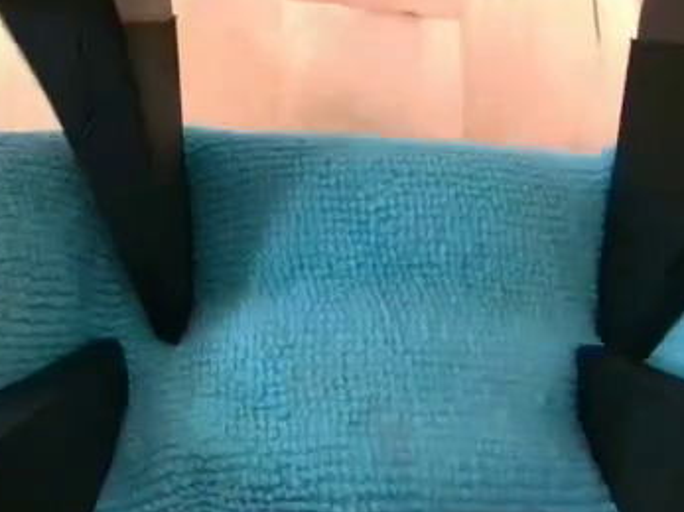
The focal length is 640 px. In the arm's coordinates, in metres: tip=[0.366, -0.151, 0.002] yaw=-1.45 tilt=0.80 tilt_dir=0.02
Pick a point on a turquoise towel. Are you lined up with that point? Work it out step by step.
Turquoise towel: at (357, 400)
Going straight down, the gripper lands at: (350, 373)
Offset right in the picture ≈ -0.001 m
Offset up in the picture ≈ -0.007 m
Picture right, in the arm's axes = (cos(yaw), sin(yaw)) = (cos(-1.45), sin(-1.45)) = (0.121, -0.993)
Picture up, in the arm's axes = (-sin(yaw), cos(yaw)) = (0.993, 0.121)
Move = offset right · picture right + offset up · picture up = -0.001 · (0.121, -0.993) + (-0.007) · (0.993, 0.121) = (-0.007, 0.000) m
New position = tip + move = (0.366, -0.151) + (-0.007, 0.000) = (0.359, -0.151) m
Length of the move = √((-0.007)² + 0.000²) = 0.007 m
Lined up (within 0.02 m)? 0.007 < 0.02, so yes
